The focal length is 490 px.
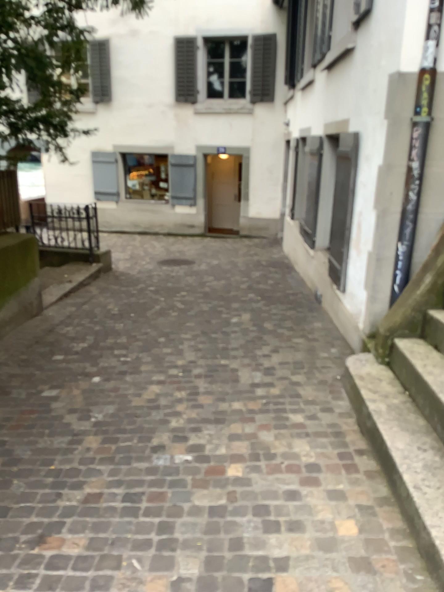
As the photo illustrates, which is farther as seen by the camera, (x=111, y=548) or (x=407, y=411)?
(x=407, y=411)

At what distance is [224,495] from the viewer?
2.35 m

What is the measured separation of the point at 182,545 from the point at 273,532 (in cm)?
39

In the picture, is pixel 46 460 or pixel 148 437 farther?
pixel 148 437

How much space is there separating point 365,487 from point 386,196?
2.13 meters

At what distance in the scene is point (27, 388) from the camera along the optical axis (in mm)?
3615

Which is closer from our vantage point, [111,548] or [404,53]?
[111,548]

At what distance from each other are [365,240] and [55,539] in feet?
10.1

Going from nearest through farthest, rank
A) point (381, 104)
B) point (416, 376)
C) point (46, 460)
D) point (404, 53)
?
point (46, 460) → point (416, 376) → point (404, 53) → point (381, 104)

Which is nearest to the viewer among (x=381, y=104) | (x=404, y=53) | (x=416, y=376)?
(x=416, y=376)

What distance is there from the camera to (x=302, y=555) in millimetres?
1959

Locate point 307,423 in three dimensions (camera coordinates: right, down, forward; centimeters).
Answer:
(53, 82, 299)

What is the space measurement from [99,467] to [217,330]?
240 cm

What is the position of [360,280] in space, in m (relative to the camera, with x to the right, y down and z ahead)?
(1.15, -0.08, 4.02)

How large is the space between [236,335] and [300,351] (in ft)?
2.42

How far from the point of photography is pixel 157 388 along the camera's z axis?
3580mm

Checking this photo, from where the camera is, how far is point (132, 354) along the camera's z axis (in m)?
4.30

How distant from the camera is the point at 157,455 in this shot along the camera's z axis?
2.70 meters

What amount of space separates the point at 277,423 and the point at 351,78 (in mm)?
3457

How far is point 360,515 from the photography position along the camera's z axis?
2.19 m

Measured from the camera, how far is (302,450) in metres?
2.70

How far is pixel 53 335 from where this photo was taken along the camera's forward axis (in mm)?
4855

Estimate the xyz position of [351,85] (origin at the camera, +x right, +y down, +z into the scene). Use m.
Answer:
(1.26, -1.97, 4.72)
